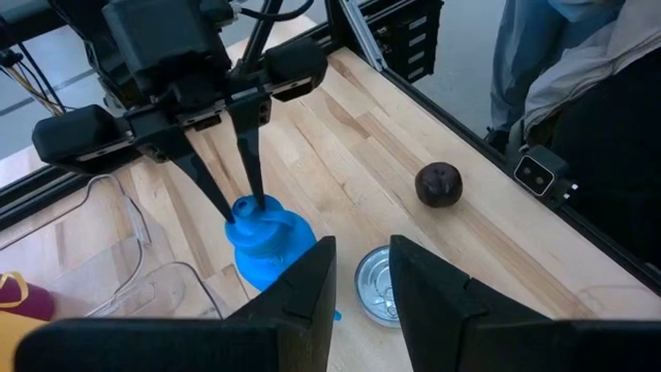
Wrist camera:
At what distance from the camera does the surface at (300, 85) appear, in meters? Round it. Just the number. 0.26
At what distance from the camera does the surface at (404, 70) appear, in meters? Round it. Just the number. 0.78
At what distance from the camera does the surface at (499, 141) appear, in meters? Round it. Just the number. 1.42
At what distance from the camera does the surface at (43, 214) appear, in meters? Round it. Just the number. 0.53
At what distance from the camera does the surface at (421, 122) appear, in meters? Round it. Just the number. 0.51
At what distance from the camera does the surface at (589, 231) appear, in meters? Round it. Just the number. 0.38
